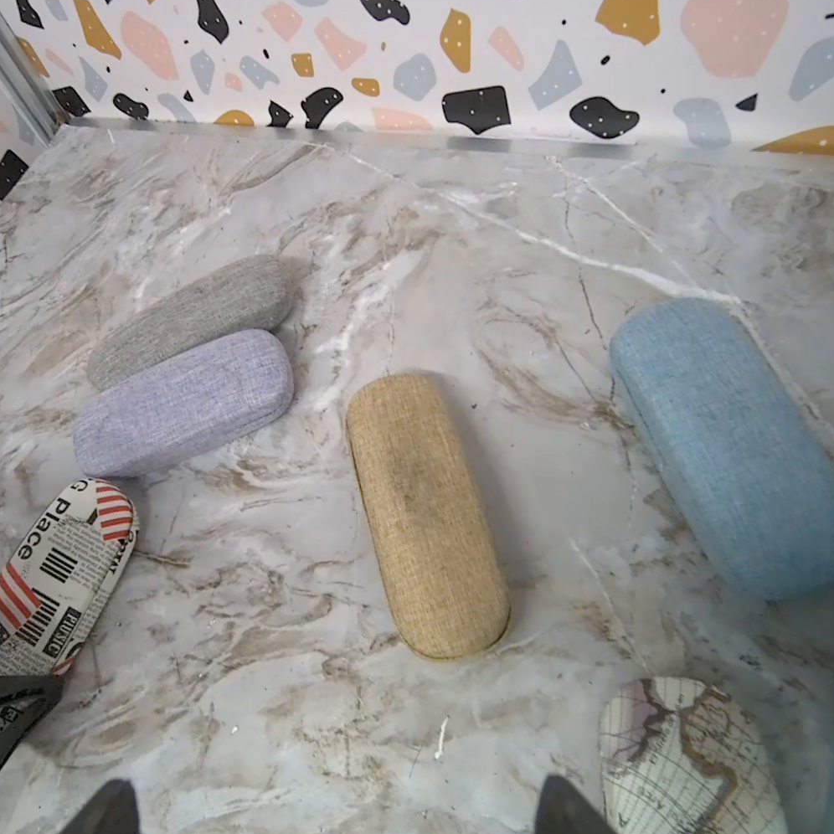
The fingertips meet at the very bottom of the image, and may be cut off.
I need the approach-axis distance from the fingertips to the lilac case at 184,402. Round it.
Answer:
30 cm
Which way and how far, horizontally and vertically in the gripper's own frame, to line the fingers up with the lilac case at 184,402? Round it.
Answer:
10 cm left / 3 cm down
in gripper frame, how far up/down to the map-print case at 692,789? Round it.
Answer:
10 cm down
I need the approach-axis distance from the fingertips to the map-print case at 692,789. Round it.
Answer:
8 cm
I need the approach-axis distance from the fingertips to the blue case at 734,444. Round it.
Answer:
18 cm
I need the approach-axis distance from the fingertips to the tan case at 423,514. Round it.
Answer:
19 cm
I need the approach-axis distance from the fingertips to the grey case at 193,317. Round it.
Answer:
35 cm
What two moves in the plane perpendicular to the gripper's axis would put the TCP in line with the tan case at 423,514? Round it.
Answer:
4 cm right / 5 cm down
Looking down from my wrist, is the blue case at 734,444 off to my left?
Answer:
no
